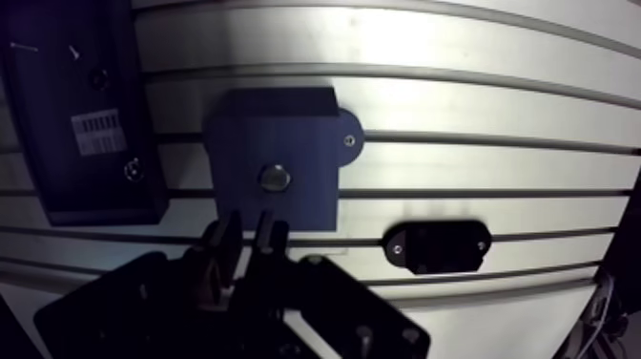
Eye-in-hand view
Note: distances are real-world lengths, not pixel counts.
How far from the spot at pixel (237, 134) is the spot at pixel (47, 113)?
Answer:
7.7 inches
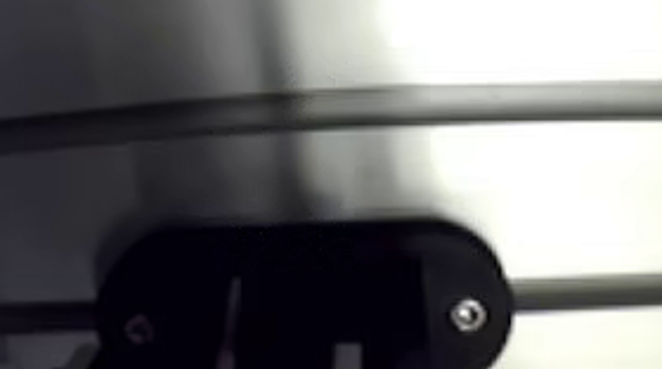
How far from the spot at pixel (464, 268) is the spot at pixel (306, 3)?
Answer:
2.9 inches
